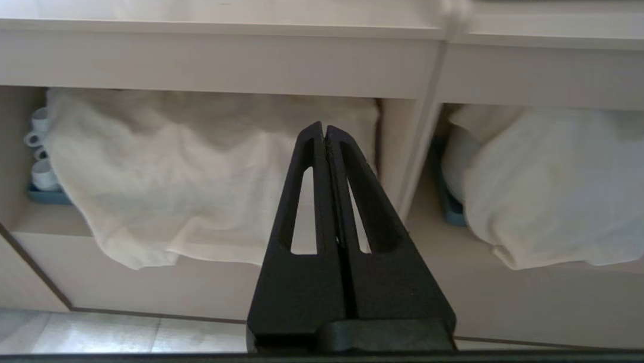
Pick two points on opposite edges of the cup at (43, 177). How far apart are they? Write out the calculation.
Actual size ≈ 7.3 cm
Endpoints: (38, 161), (48, 191)
Size in the image = sqrt((48 - 38)^2 + (191 - 161)^2) = 32 px
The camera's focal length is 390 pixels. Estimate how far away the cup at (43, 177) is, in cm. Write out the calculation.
Distance from the camera = focal length * actual size / size in the image = 390 * 7.3 / 32 = 89.0 cm
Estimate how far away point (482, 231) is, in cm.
79.5
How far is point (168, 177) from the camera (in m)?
0.800
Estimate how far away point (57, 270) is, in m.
0.948
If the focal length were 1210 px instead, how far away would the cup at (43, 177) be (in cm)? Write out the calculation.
Distance from the camera = focal length * actual size / size in the image = 1210 * 7.3 / 32 = 276.0 cm
